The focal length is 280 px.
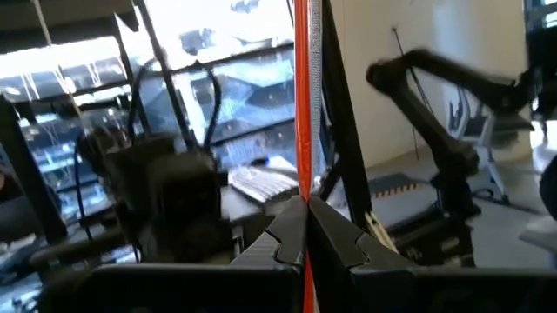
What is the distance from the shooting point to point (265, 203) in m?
0.777

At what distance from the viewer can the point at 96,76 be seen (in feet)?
8.286

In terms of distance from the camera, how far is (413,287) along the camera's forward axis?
0.035 meters

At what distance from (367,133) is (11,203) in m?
3.151

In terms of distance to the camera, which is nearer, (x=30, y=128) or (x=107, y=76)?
(x=30, y=128)

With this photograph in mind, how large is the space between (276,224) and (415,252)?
56.9 centimetres

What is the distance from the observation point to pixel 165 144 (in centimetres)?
25.6

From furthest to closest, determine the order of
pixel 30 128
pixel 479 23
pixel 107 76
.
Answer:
pixel 479 23 > pixel 107 76 > pixel 30 128

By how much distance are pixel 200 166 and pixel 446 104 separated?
3604 millimetres

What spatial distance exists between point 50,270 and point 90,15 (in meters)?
2.569

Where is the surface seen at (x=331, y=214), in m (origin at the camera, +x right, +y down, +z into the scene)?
(0.015, 0.017, 0.085)

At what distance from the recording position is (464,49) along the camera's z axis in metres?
3.410

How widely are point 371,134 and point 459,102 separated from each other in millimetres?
996

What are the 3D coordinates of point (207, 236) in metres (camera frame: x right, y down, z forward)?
(-0.056, 0.059, 0.214)

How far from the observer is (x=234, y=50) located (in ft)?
9.634

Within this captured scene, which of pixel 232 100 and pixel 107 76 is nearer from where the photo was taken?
pixel 107 76

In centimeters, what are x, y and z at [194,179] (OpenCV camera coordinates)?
(-6.7, 1.6, 21.8)

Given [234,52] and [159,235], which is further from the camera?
[234,52]

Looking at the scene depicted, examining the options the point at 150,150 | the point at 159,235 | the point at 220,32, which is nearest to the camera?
the point at 159,235

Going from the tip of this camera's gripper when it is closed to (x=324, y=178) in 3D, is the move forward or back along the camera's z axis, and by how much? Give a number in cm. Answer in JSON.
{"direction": "forward", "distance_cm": 37.3}

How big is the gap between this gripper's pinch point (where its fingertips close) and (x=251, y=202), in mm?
735

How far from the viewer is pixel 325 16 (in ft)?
1.432

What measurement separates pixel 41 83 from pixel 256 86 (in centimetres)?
193.7

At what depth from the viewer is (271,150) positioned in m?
3.257

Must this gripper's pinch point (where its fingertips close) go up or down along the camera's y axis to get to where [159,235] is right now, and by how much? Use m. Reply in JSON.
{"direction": "down", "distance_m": 0.038}

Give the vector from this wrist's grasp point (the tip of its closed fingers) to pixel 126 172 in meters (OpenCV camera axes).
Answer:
(-0.150, -0.007, 0.144)

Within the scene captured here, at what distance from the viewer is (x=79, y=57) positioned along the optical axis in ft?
8.176
